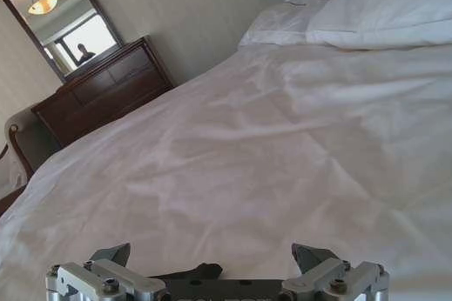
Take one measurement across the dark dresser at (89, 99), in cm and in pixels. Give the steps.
True size ≈ 114.6 cm
Opposite edges: (44, 124), (158, 62)
Size in pixels = √((158 − 44)² + (124 − 62)²) = 130 px
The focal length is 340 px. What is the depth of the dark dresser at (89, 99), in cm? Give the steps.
Distance from the camera = focal length × true size ÷ size in pixels = 340 × 114.6 ÷ 130 = 299.7 cm
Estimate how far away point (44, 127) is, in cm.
326.0
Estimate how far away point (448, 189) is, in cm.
27.4
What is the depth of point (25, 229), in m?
0.784
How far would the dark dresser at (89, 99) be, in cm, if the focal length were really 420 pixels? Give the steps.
Distance from the camera = focal length × true size ÷ size in pixels = 420 × 114.6 ÷ 130 = 370.2 cm
